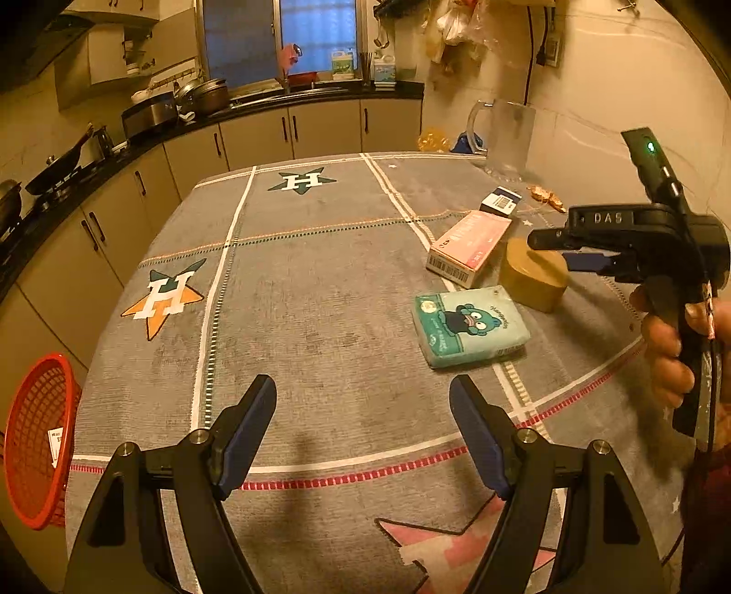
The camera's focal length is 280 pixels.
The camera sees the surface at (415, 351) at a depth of 18.7 cm.
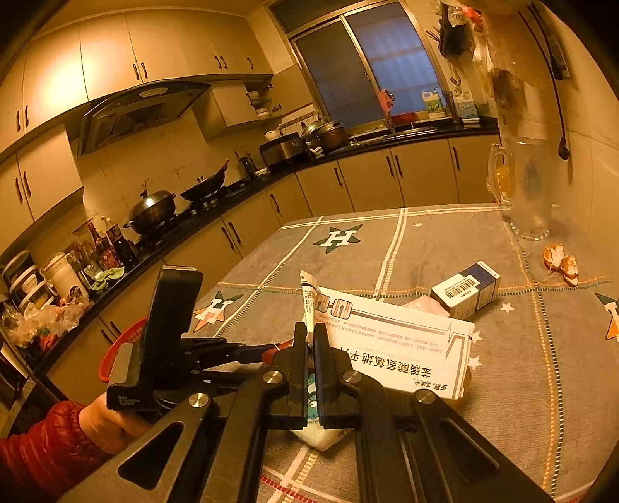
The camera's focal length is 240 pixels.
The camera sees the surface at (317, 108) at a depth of 174.2 cm.
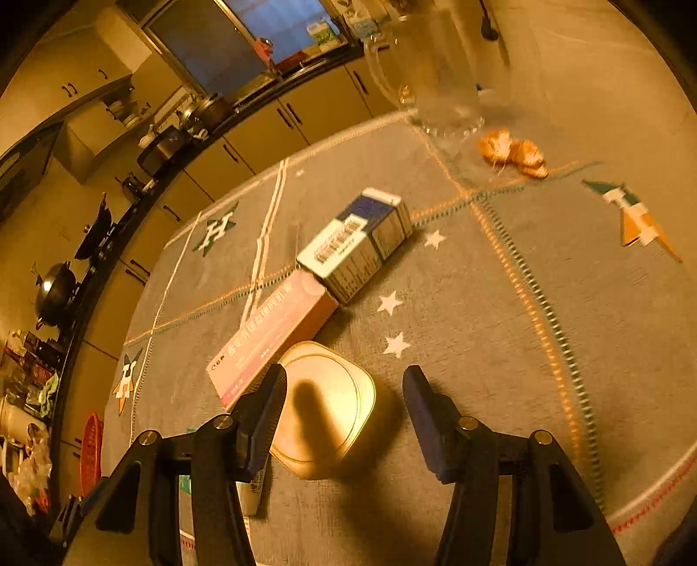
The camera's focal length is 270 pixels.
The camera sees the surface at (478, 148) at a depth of 20.5 cm.
